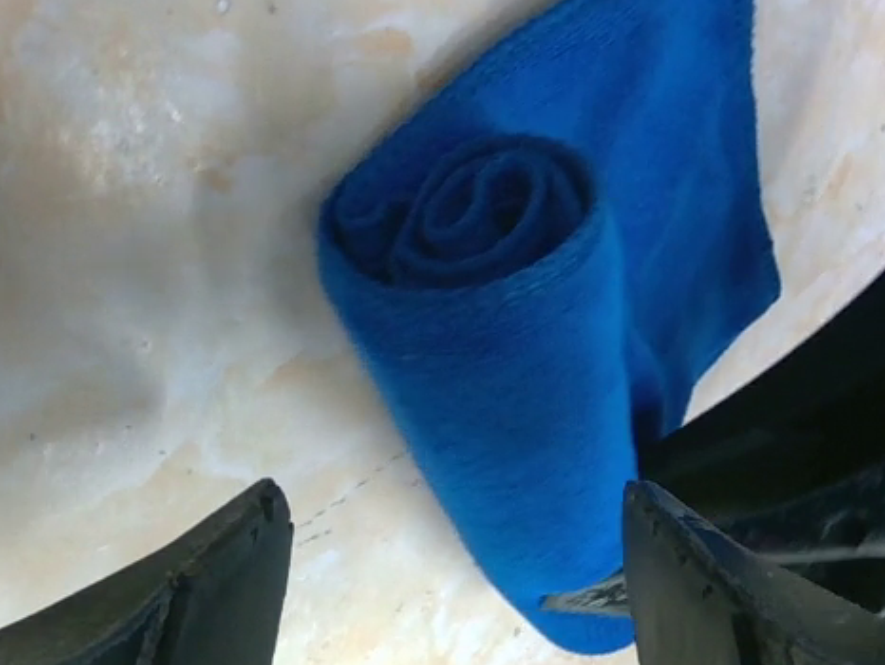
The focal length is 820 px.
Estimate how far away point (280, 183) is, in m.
0.158
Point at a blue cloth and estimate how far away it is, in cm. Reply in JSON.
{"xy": [549, 266], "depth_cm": 14.9}
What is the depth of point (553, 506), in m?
0.188
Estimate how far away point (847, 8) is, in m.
0.287
